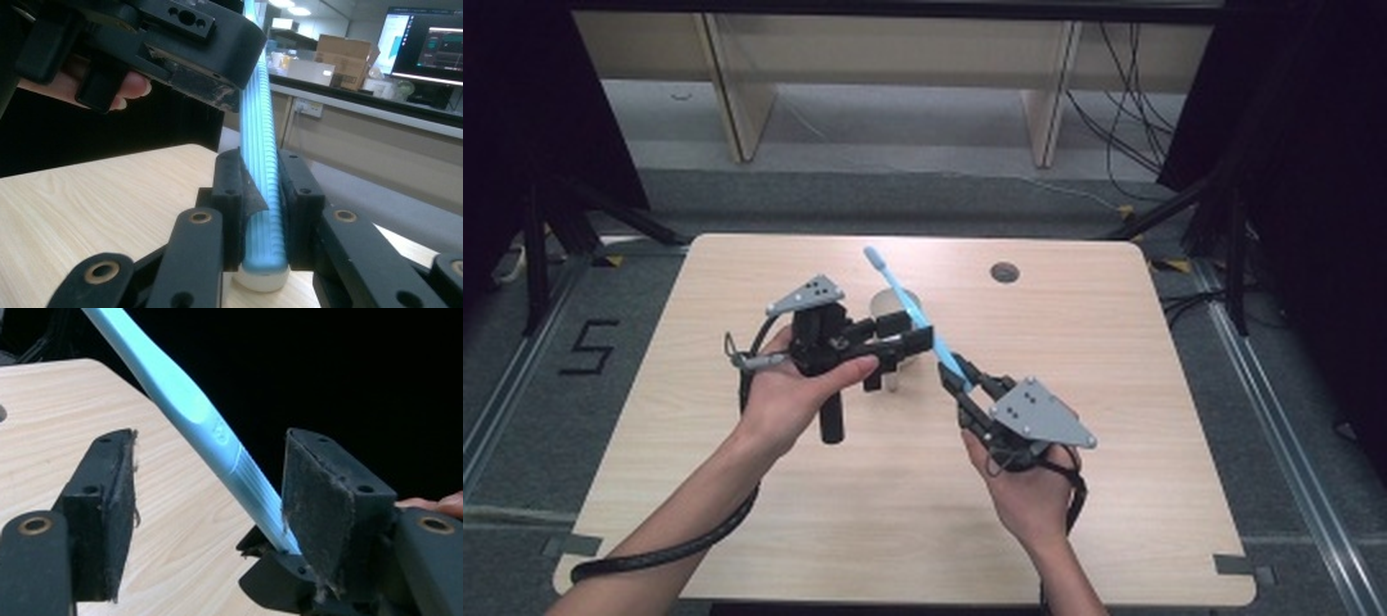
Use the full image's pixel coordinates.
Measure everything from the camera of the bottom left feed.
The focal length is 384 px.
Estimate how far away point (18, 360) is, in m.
1.49
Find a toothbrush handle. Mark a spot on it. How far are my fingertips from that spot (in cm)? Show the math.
Where the fingertips would meet: at (212, 456), depth ≈ 11.4 cm
Toothbrush handle: at (194, 409), depth ≈ 9.3 cm
Ahead = object depth - fingertip depth = 9.3 - 11.4 = -2.1 cm
Right of the fingertips ≈ -0.6 cm
Down from the fingertips ≈ -1.3 cm
Total distance = √(ahead² + right² + down²) = √((-2.1)² + (-0.6)² + (-1.3)²) = 2.5 cm
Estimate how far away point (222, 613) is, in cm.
33.7
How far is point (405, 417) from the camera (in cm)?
85.1
